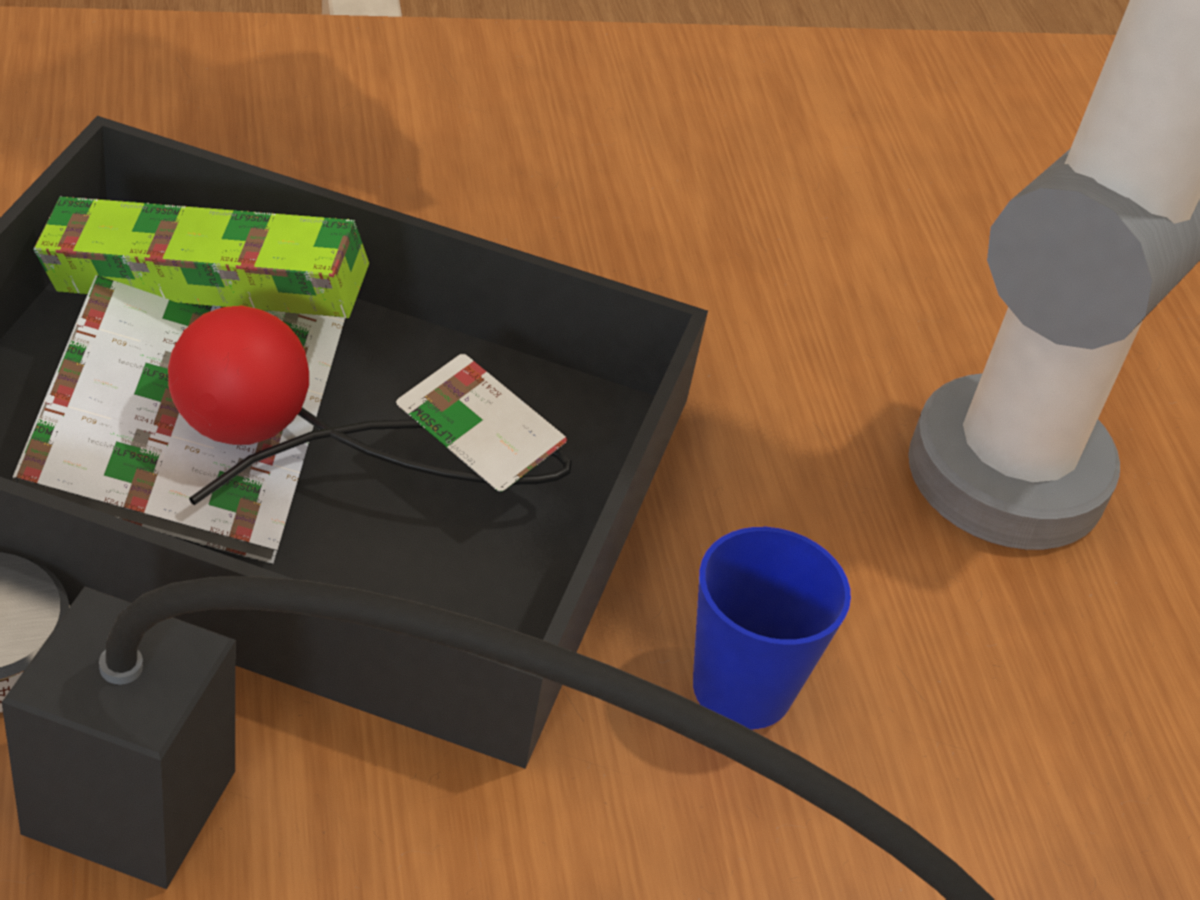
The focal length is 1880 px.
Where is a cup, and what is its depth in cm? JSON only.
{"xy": [769, 603], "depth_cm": 100.8}
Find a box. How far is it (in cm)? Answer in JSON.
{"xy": [206, 255], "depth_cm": 105.5}
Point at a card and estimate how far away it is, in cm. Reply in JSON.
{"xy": [481, 422], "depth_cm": 106.0}
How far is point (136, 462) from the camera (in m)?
1.019
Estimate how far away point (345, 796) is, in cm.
93.2
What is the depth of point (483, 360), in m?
1.164
